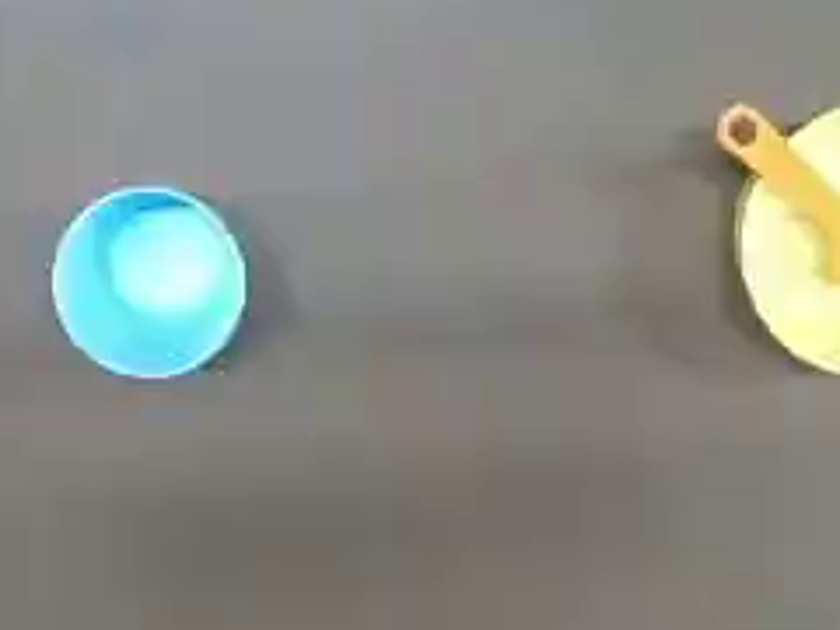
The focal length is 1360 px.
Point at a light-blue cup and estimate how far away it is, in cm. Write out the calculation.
Location: (148, 278)
Edges: (54, 281), (243, 281)
Apparent size = 243 - 54 = 189 px
Actual size ≈ 8.0 cm
Depth = focal length * actual size / apparent size = 1360 * 8.0 / 189 = 57.6 cm
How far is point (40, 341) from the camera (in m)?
0.63
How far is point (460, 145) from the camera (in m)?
0.61
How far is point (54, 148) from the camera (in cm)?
61.2
